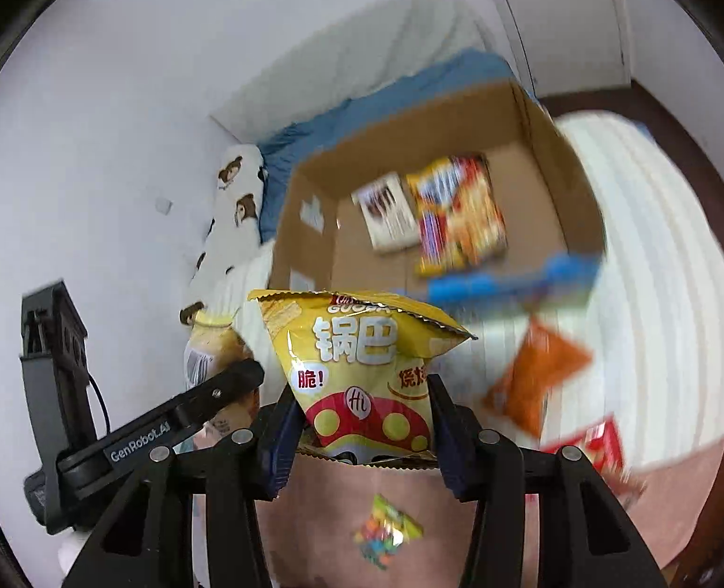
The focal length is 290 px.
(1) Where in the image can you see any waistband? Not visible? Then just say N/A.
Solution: N/A
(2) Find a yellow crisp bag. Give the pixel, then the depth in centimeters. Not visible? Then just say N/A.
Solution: (361, 368), 9.1 centimeters
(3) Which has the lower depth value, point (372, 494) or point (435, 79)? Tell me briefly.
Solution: Depth-wise, of point (372, 494) and point (435, 79), the nearer is point (372, 494).
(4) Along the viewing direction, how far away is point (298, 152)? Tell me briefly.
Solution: From where the picture was taken, point (298, 152) is about 130.7 centimeters away.
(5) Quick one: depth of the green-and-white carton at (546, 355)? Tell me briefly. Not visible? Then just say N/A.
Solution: N/A
